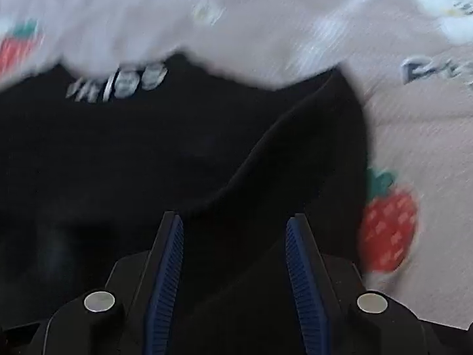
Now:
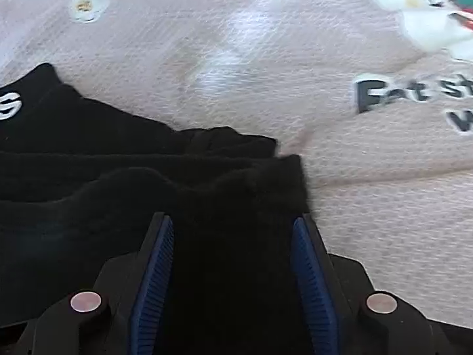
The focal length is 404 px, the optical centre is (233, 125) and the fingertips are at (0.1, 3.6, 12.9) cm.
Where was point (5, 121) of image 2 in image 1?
[149, 91]
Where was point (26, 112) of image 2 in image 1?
[170, 81]
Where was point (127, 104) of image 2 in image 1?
[245, 77]
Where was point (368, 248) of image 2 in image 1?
[410, 164]
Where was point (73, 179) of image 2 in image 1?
[193, 136]
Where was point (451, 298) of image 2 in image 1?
[469, 197]
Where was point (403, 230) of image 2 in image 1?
[434, 154]
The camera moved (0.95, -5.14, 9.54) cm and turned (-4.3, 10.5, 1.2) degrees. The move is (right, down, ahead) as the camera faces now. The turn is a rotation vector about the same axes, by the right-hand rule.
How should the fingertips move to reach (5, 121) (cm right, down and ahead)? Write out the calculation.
In image 1: (149, 91)
Lens distortion: too large to triangulate
Depth by eye ≈ 20.8 cm
Right of the camera ≈ -13.2 cm
Down from the camera ≈ -0.2 cm
Offset = (right, down, depth) - fingertips = (-13.2, -0.2, 20.8) - (0.1, 3.6, 12.9) = (-13.3, -3.8, 7.9) cm
Between the fingers? no
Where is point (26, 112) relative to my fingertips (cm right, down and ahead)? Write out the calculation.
In image 1: (170, 81)
Lens distortion: noticeable, but triangulation still works here
Corrected for the turn = (170, 81) rotated by (4.3, -10.5, -1.2) degrees = (88, 49)
Parallax in y = 49 - 112 = -63 px
Pixels from centre = 49 - 125 = -76 px
Depth = (focal length × move down - pixels from centre × move ahead) / parallax = (404 × (-5.14) - (-76) × 9.54) / (-63) = (-2076.56 - (-725.04)) / (-63) = -1351.52 / (-63) = 21.5 cm
Right of the camera ≈ -12.1 cm
Down from the camera ≈ -0.8 cm
Offset = (right, down, depth) - fingertips = (-12.1, -0.8, 21.5) - (0.1, 3.6, 12.9) = (-12.2, -4.4, 8.6) cm
Between the fingers? no
